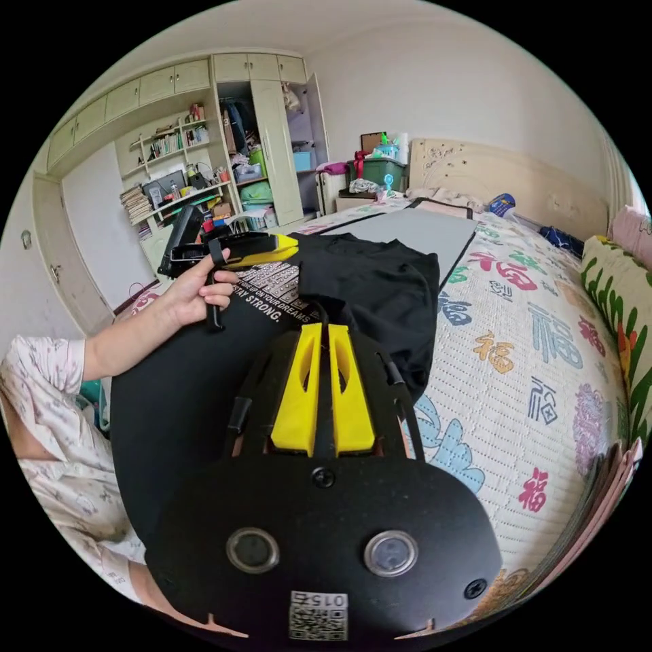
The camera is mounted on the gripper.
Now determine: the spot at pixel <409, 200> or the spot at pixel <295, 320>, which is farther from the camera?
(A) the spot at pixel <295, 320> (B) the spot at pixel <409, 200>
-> B
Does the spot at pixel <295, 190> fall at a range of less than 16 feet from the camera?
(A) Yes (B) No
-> A
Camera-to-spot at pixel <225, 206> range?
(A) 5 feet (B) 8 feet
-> B
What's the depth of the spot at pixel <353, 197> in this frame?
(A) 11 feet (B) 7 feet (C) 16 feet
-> B
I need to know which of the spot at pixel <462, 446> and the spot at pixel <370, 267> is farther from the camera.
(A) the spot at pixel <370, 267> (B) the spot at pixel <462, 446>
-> A
